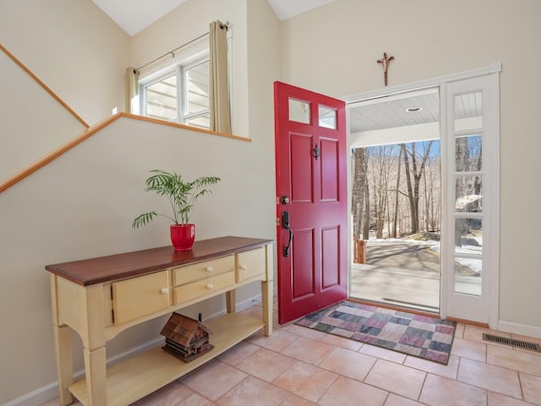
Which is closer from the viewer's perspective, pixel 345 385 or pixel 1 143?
pixel 345 385

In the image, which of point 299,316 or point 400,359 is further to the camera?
point 299,316

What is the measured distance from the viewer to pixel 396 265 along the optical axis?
5151 millimetres

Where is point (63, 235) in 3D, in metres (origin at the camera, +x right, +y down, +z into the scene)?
(-1.20, 0.19, 1.77)

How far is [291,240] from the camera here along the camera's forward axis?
261 centimetres

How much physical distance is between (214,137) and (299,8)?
1.89 metres

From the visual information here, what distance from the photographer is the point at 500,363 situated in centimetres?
195

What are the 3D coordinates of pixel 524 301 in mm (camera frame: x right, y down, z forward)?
(2005, 781, 2313)

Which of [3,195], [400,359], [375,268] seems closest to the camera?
[3,195]

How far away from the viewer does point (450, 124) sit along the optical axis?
2558mm

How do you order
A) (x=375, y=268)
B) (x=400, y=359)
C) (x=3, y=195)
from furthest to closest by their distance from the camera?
(x=375, y=268) > (x=400, y=359) > (x=3, y=195)

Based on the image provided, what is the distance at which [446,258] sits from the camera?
2.63 m

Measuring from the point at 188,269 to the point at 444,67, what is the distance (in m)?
2.67

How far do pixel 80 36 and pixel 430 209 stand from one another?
25.1 feet

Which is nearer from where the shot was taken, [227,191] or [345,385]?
[345,385]

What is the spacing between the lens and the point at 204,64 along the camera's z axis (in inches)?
152

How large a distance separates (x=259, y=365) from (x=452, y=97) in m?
2.65

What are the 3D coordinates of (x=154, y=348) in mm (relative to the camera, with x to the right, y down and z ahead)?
(-793, 997, 2069)

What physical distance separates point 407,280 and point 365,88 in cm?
266

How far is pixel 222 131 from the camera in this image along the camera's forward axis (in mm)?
3089

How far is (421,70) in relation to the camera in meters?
2.68

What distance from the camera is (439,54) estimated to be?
260cm

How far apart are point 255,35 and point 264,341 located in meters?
2.98
